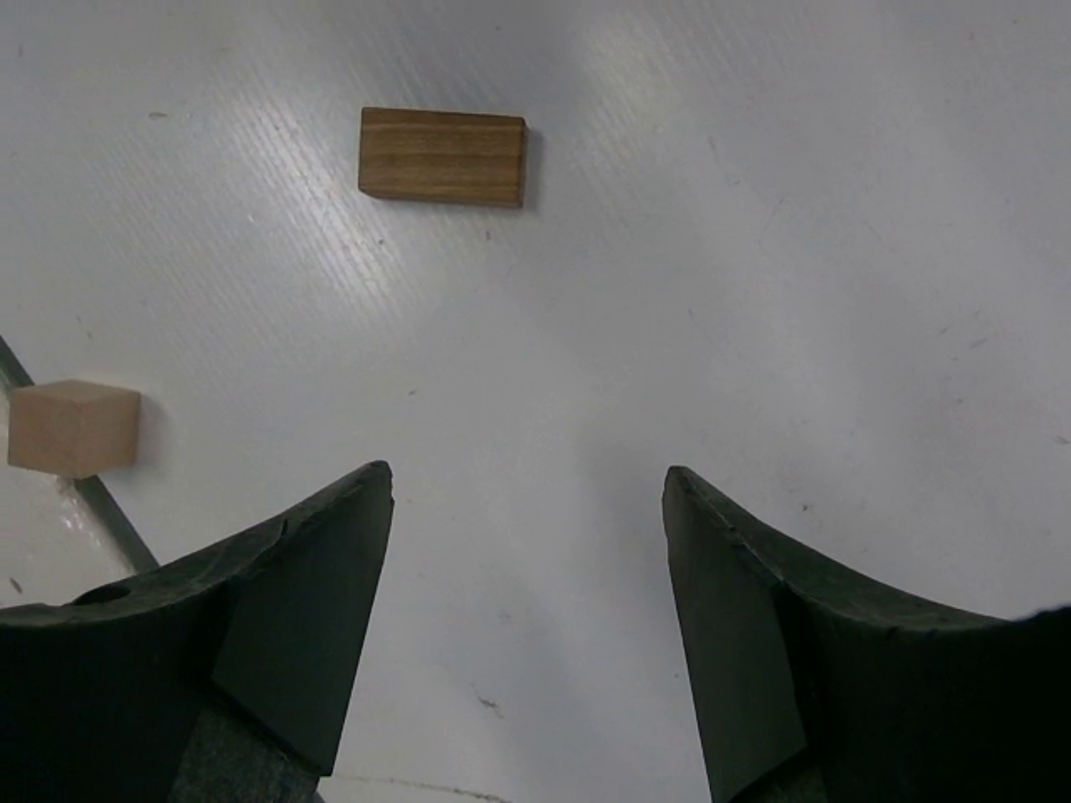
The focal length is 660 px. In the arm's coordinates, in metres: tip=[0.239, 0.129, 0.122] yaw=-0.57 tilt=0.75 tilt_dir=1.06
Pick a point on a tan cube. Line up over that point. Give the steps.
Tan cube: at (72, 427)
Going straight down, the gripper lands at: (555, 408)
Gap right in the picture ~ -0.180 m
Gap up in the picture ~ -0.005 m
Picture right, in the arm's axes = (cos(yaw), sin(yaw)) = (cos(-0.57), sin(-0.57)) = (0.842, -0.540)
Picture up, in the arm's axes = (-sin(yaw), cos(yaw)) = (0.540, 0.842)
Move = gap right * picture right + gap up * picture up = -0.180 * (0.842, -0.540) + (-0.005) * (0.540, 0.842) = (-0.154, 0.093) m
Goal = tip + move = (0.239, 0.129) + (-0.154, 0.093) = (0.085, 0.222) m
Length of the move = sqrt((-0.154)**2 + 0.093**2) = 0.180 m
Lined up before the move (within 0.02 m)? 0.180 >= 0.02, so no
